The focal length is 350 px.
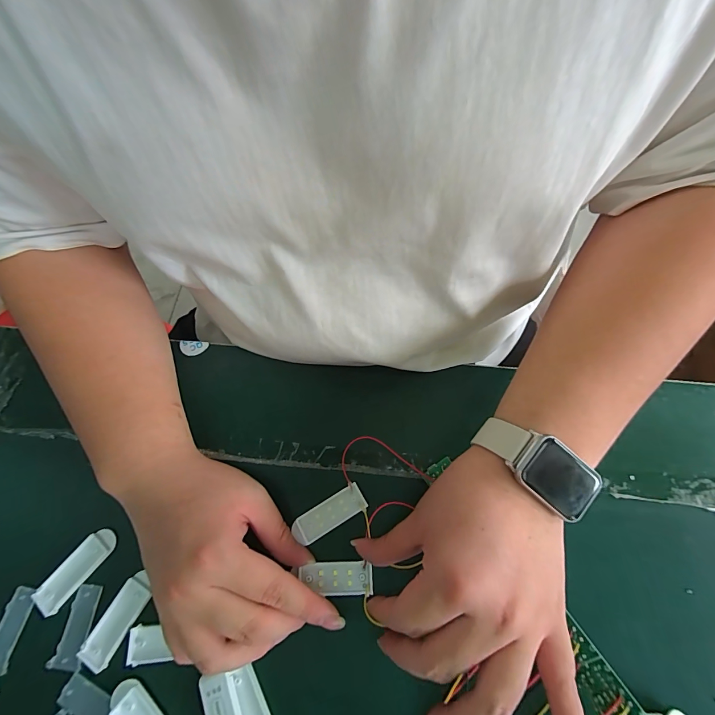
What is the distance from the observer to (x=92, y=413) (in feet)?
0.830

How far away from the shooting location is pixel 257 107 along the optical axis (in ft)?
0.507

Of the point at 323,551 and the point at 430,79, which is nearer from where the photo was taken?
the point at 430,79

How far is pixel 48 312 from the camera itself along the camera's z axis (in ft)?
0.854

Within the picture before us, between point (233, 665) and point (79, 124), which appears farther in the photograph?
point (233, 665)

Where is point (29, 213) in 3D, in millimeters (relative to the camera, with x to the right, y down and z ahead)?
(-229, -101, 247)

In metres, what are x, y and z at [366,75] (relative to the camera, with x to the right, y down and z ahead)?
(0.003, -0.106, 0.133)

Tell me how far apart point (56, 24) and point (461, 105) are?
159mm

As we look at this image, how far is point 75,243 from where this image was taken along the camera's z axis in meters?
0.277

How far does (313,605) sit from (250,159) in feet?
0.811

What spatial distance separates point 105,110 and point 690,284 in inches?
12.00

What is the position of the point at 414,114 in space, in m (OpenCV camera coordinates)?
(0.022, -0.095, 0.139)

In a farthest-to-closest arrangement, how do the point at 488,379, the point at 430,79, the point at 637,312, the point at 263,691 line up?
the point at 488,379 → the point at 263,691 → the point at 637,312 → the point at 430,79

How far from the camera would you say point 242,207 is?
0.621 feet

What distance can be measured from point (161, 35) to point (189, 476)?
0.227 metres

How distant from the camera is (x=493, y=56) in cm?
12.4

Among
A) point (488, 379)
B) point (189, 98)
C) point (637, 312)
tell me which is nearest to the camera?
point (189, 98)

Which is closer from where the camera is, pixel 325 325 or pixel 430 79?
pixel 430 79

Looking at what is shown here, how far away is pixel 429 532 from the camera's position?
7.84 inches

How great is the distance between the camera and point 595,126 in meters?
0.143

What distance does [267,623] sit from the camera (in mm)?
204

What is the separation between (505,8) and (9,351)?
452mm
